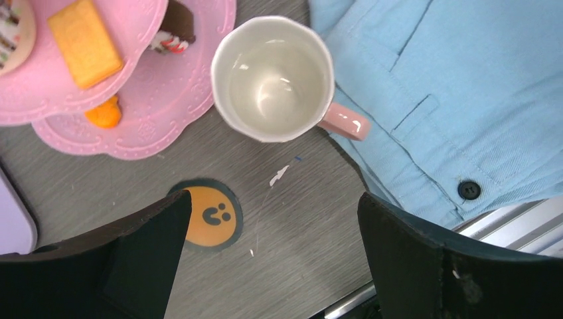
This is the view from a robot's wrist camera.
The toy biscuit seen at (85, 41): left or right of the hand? left
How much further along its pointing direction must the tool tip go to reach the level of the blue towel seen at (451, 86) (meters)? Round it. approximately 0.14 m
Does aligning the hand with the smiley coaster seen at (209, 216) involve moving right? no
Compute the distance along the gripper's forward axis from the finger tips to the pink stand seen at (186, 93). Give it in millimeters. approximately 167 mm
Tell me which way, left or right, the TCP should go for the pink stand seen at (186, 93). left
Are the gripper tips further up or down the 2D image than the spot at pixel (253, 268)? up
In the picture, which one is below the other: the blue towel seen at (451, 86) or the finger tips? the finger tips
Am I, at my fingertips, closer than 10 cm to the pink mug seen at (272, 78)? no
